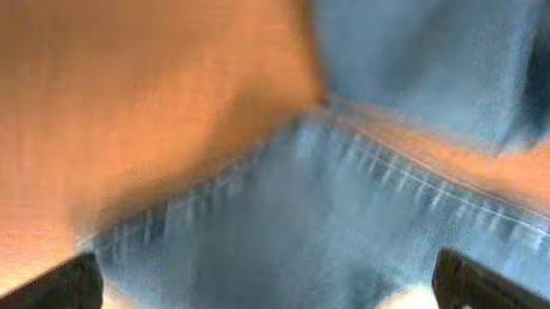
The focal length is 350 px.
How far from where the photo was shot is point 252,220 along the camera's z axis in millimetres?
216

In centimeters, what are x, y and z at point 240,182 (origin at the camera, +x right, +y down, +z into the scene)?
(-2.2, 1.7, 21.6)

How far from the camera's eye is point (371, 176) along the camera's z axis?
221mm

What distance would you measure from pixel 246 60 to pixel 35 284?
172mm

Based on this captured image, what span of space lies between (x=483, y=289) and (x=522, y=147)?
0.628ft

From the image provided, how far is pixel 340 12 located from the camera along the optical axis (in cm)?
20.7

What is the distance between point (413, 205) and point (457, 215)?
2.9 cm

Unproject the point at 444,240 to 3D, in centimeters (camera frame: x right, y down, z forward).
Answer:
(10.8, 5.5, 22.1)

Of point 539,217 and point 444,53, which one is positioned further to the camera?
point 539,217

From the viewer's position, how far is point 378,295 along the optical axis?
0.219 meters

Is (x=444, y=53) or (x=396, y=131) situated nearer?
(x=444, y=53)

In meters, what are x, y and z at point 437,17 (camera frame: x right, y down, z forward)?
(0.095, -0.080, 0.199)

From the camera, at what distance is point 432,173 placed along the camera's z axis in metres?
0.224

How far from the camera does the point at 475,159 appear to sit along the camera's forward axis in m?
0.225

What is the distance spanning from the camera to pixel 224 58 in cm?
21.7

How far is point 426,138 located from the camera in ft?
0.735

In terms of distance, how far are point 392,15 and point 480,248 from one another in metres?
0.157

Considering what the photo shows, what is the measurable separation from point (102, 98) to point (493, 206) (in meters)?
0.260

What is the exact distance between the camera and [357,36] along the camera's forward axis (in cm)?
20.5

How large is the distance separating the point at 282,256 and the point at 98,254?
11.4cm
